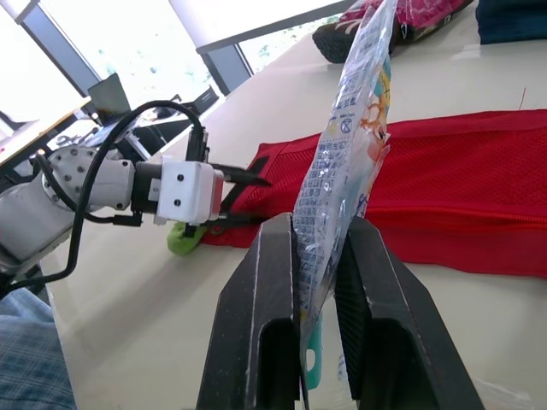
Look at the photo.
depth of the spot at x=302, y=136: 46.0 centimeters
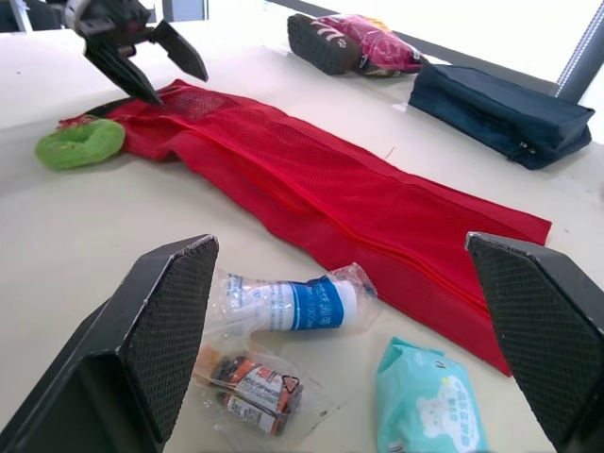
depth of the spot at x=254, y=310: 21.7 centimeters
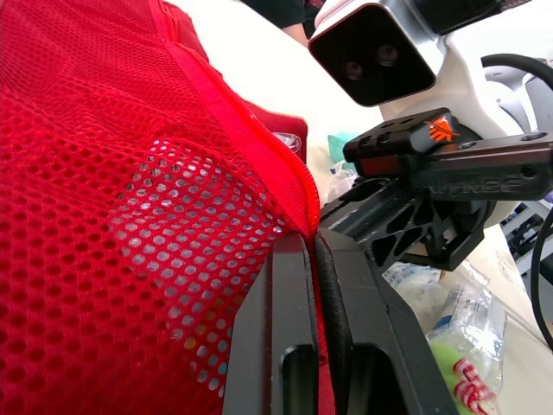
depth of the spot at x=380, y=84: 13.3 centimeters
